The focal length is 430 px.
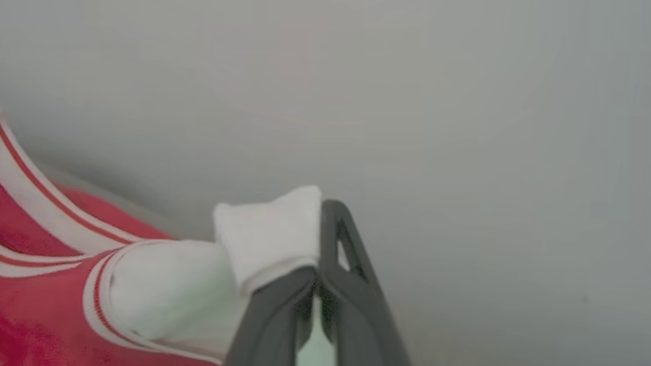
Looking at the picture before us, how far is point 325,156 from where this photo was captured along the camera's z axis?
40.8 centimetres

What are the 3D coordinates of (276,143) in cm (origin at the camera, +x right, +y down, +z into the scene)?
(-4.7, -3.8, 41.8)

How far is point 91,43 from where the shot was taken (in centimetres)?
41.8

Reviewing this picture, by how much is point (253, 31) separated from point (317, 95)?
75 millimetres

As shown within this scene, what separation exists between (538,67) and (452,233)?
6.60 inches

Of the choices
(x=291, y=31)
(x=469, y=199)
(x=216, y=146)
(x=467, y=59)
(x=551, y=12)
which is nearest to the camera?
(x=551, y=12)

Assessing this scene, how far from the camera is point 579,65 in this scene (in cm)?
29.9

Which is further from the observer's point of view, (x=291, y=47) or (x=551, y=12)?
(x=291, y=47)

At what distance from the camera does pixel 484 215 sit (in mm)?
391

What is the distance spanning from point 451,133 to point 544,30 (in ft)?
0.33

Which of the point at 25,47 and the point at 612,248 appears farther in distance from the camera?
the point at 25,47

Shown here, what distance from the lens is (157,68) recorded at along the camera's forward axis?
0.41 meters

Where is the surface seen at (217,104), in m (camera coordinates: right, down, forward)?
(-0.103, -0.076, 0.414)

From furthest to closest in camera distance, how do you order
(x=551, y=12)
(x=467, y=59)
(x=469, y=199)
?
(x=469, y=199), (x=467, y=59), (x=551, y=12)

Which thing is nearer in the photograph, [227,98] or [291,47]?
[291,47]

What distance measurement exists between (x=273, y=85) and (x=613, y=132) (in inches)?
10.54

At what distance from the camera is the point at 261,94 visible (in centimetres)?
39.4

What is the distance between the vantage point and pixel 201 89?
1.346ft

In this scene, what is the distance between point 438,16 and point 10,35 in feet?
1.44

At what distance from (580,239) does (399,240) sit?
0.506 ft

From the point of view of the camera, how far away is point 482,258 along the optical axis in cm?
41.5

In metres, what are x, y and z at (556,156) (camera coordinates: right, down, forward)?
(0.178, -0.021, 0.340)

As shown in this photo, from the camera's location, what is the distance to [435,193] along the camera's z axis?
0.39 metres
